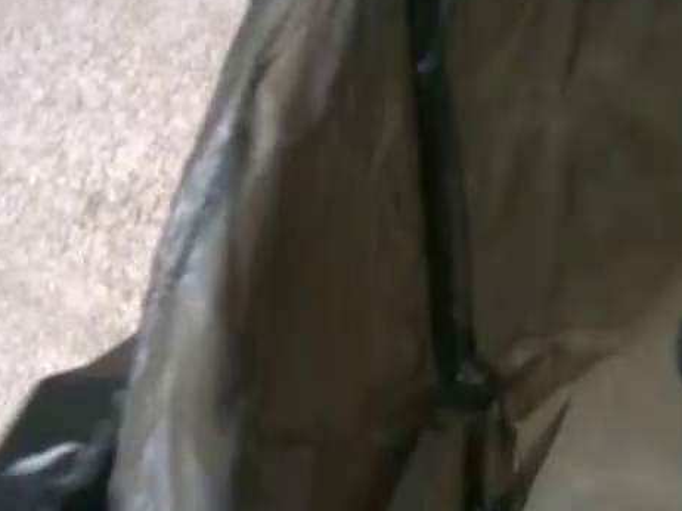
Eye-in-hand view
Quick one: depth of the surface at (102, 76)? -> roughly 39.4 centimetres
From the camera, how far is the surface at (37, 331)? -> roughly 33.5 centimetres
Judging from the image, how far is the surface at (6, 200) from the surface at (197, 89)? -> roughly 10.4 centimetres
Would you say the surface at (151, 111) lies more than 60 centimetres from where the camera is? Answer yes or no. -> no
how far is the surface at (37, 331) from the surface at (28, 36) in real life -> roughly 14.1 centimetres
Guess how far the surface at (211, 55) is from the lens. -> roughly 39.7 centimetres
